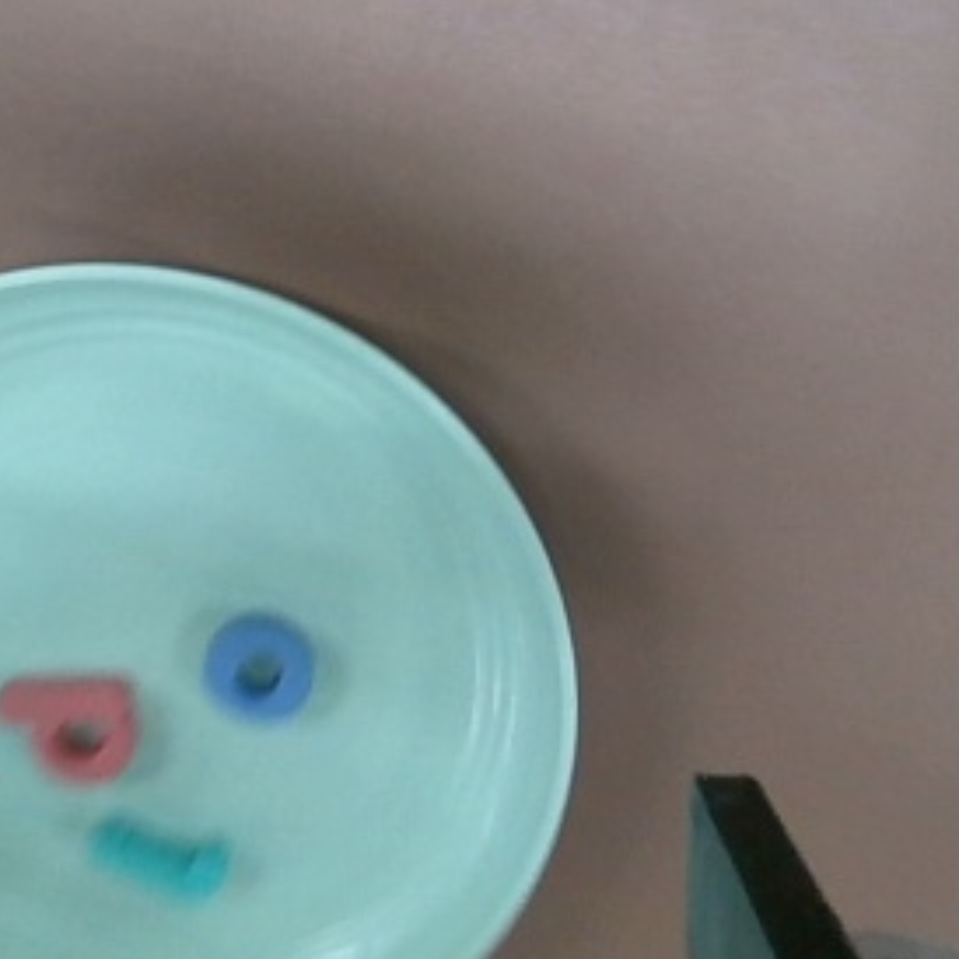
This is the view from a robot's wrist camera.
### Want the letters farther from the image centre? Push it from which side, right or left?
right

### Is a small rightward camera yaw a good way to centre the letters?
no

